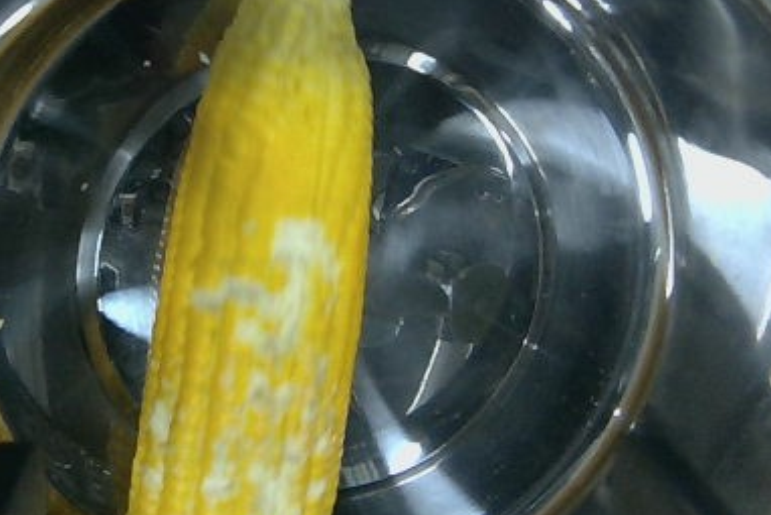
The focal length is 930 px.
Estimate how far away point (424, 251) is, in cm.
28.0
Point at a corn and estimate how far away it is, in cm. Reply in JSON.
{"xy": [235, 469], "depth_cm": 21.5}
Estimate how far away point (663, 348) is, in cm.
25.9
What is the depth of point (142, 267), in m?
0.270
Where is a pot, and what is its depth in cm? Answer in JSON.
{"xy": [549, 271], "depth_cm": 27.9}
